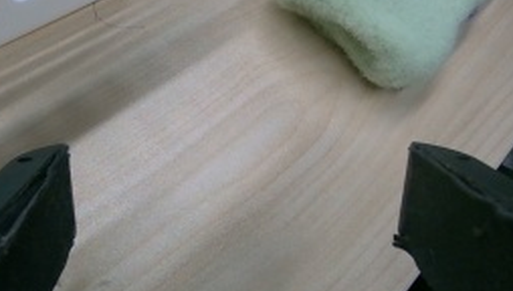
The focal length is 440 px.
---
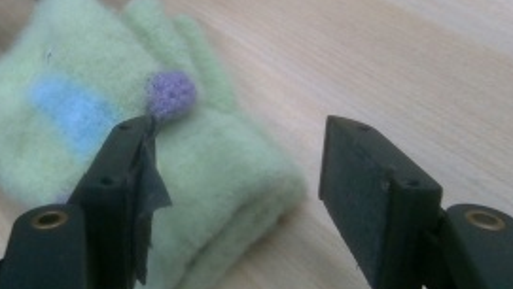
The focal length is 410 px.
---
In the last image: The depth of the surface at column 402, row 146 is 15 centimeters.
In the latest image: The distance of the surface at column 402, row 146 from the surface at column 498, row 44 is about 5 centimeters.
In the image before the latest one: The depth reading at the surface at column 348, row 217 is 14 centimeters.
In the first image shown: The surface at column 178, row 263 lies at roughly 12 centimeters from the camera.
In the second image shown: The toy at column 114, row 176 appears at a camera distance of 7 centimeters.
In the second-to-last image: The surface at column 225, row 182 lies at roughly 13 centimeters from the camera.
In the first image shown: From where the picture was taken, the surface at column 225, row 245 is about 12 centimeters away.
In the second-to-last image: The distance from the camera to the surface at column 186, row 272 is 12 centimeters.
